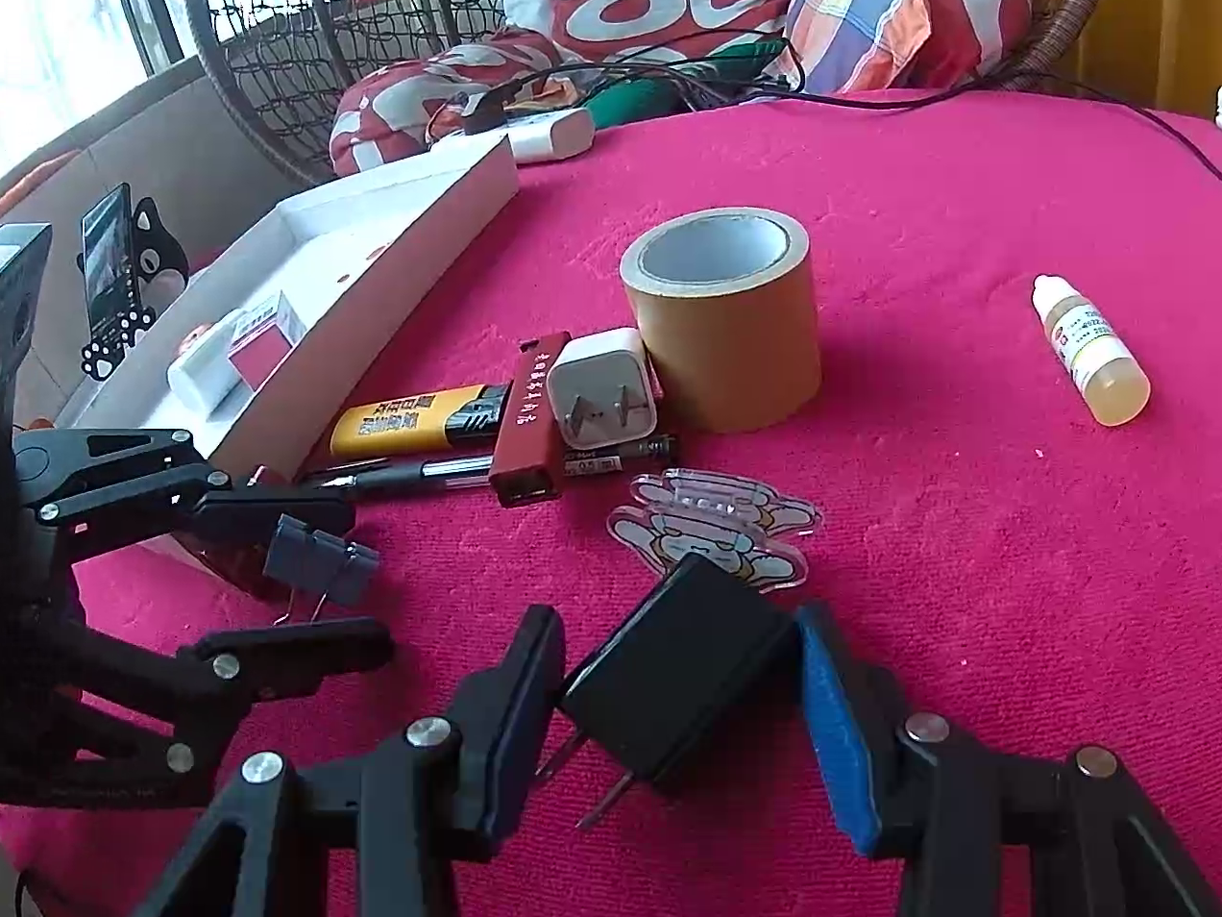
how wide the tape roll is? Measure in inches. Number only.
1.8
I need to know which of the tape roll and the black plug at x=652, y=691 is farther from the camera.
tape roll
